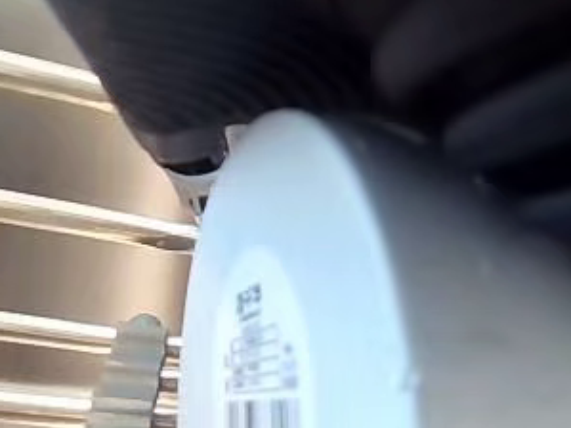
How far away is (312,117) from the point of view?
0.228 ft

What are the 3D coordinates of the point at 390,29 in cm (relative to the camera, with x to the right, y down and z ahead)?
(1.1, -1.9, 6.4)

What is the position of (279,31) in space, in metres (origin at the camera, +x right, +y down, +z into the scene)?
(0.000, -0.021, 0.072)

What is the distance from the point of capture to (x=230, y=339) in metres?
0.080

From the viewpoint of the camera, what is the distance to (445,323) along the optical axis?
4.9 centimetres

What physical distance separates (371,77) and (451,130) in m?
0.013

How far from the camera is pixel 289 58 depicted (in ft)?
0.243

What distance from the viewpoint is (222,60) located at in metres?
0.078

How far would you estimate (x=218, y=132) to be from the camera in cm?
9.3

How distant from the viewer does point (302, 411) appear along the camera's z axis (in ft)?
0.194

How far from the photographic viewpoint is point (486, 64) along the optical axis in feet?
0.186

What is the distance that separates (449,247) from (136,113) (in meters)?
0.058

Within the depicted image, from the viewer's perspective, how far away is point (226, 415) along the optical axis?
79mm

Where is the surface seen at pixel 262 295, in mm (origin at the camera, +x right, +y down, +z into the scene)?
(-3, 10, 71)
